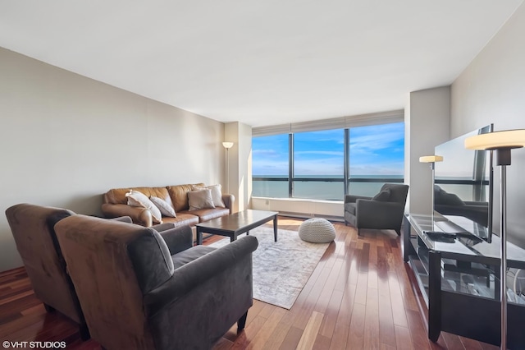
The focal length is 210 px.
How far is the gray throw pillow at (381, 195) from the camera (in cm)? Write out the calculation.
Edge pixels: (372, 198), (389, 198)
Actual size ≈ 29.2 cm
Size in pixels = 389 − 372 = 17 px
Distance = focal length × actual size ÷ size in pixels = 210 × 29.2 ÷ 17 = 360.7 cm
